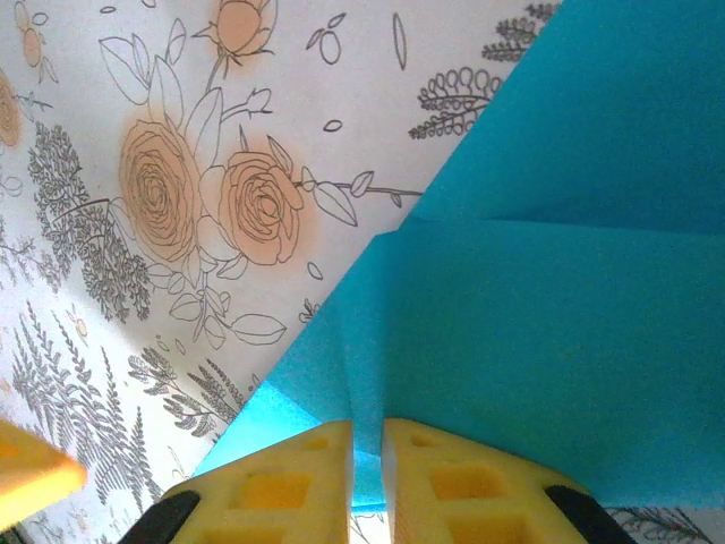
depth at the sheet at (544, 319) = 6.6 cm.
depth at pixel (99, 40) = 12.2 cm.
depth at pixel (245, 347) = 11.6 cm.
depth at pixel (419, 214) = 7.3 cm.
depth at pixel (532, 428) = 7.1 cm.
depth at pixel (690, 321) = 5.6 cm.
